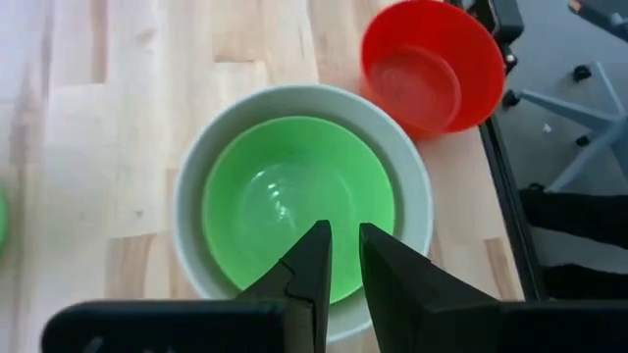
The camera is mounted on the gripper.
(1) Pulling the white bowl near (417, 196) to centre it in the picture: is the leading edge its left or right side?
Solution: left
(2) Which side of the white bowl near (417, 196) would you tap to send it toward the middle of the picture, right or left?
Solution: right
